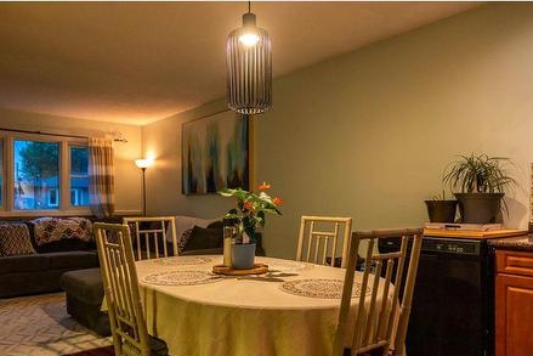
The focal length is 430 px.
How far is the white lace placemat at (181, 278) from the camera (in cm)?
196.3
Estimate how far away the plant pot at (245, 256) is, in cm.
211.1
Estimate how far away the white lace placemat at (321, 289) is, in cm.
173.8
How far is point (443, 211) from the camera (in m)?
2.71
